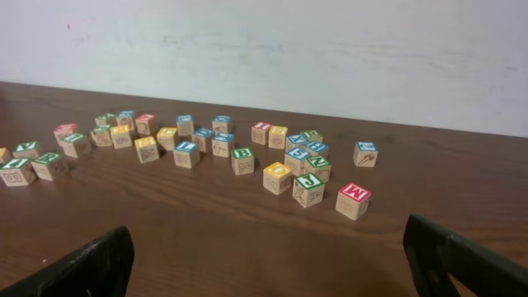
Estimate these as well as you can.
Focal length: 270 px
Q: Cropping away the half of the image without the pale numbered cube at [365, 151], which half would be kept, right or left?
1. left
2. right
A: 2
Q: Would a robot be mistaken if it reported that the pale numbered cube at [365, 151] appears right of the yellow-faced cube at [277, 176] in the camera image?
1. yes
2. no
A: 2
